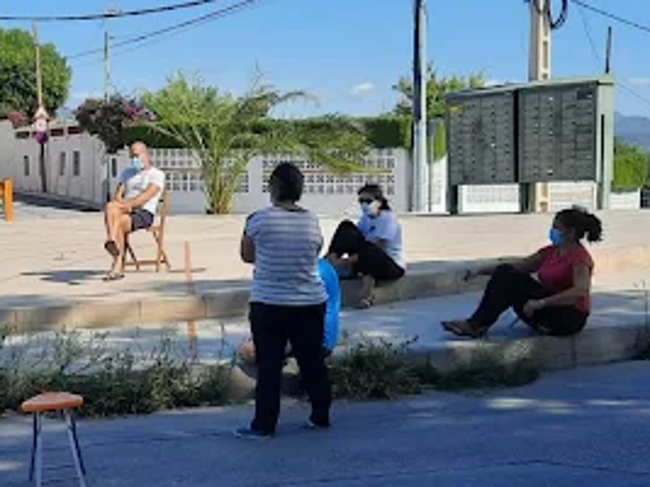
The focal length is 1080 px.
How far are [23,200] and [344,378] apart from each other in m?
31.2

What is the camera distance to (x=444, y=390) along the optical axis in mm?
7586

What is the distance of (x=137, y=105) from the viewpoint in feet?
105

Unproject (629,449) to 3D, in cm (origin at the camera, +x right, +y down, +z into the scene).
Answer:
(159, 109, 603)

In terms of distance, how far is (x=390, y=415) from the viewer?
6891mm

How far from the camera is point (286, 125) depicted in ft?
81.4

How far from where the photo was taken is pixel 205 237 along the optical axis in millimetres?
16514

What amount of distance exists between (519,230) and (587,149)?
2563 millimetres

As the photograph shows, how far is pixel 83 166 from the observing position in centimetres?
3533

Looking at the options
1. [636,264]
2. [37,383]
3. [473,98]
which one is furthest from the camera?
[473,98]

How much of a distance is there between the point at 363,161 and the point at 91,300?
1774 cm

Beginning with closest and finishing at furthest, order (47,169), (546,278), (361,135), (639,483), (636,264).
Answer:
(639,483) → (546,278) → (636,264) → (361,135) → (47,169)

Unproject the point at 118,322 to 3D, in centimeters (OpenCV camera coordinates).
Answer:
(-182, 70, 937)

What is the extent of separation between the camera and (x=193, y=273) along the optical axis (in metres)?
11.6

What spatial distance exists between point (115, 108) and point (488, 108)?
1481 cm

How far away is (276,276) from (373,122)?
72.1 ft

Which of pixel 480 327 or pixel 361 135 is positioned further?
pixel 361 135

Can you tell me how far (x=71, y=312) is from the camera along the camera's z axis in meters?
9.20

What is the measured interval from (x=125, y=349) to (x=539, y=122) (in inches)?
503

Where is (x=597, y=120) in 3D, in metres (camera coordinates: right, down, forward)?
(4.33, -1.99, 18.11)

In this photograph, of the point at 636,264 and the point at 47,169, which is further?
the point at 47,169

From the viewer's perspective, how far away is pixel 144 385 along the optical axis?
6950 millimetres

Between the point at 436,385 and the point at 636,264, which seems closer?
the point at 436,385
